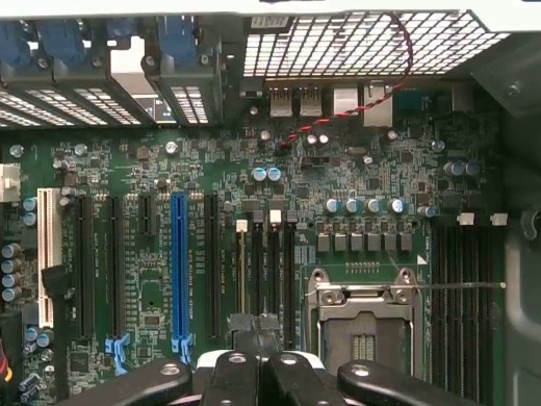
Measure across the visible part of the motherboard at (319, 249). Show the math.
True span ≈ 31.8 cm
Opposite edges: (3, 253), (498, 248)
Apparent span = sqrt((498 - 3)^2 + (253 - 248)^2) = 495 px
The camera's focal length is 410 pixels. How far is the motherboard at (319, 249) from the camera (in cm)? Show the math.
Distance from the camera = focal length * true span / apparent span = 410 * 31.8 / 495 = 26.3 cm
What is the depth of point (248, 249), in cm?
26.2
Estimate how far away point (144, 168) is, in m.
0.27
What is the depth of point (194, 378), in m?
0.10
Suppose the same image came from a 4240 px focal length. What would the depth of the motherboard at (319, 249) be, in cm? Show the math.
Distance from the camera = focal length * true span / apparent span = 4240 * 31.8 / 495 = 272.4 cm
